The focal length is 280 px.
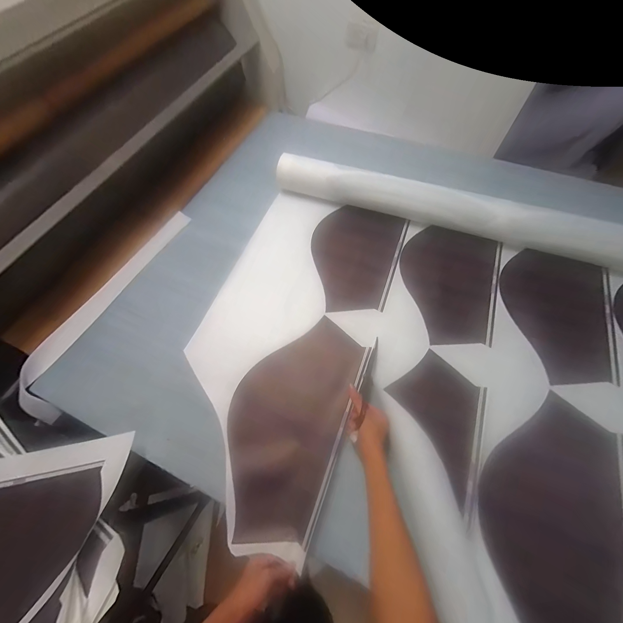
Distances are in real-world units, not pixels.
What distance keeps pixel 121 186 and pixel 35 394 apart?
23.50 inches

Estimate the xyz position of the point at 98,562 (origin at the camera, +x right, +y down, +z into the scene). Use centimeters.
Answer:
(-33.4, 39.4, 43.9)

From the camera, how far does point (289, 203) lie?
93.1 cm

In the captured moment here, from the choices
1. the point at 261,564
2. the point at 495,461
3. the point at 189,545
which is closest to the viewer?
the point at 261,564

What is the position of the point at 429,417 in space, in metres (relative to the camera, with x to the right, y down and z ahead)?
(0.271, 0.243, 0.640)

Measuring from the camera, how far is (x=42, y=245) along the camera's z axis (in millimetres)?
665

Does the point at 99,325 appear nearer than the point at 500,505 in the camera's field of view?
No

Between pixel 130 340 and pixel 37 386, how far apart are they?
0.217 m

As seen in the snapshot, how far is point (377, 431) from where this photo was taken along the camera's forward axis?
0.497m

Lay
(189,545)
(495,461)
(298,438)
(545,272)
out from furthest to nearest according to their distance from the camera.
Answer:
(189,545), (545,272), (495,461), (298,438)

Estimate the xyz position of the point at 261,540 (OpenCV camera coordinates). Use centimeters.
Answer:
(-9.3, 43.1, 52.7)

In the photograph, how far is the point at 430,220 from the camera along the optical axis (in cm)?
86.7

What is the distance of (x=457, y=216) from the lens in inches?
32.84

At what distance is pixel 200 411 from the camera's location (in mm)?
657

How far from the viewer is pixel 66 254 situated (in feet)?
2.484

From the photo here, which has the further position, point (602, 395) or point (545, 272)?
point (545, 272)

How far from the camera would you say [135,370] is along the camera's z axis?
818 mm

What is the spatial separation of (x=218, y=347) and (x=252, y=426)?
204mm

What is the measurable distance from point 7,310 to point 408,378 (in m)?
0.989

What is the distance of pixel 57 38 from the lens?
0.685 meters

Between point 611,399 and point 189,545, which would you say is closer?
point 611,399

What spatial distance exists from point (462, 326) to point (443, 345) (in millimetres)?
78

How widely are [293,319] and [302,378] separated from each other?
0.157 meters
